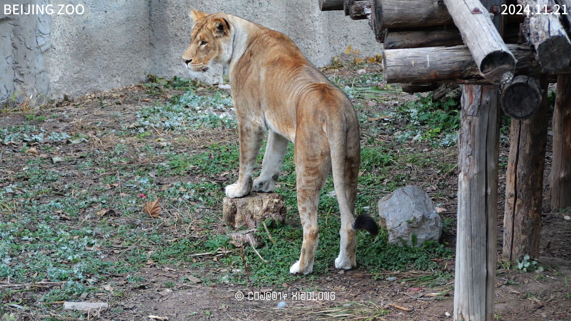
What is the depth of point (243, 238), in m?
10.11
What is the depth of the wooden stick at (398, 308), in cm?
784.0
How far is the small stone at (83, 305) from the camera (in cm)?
784.0
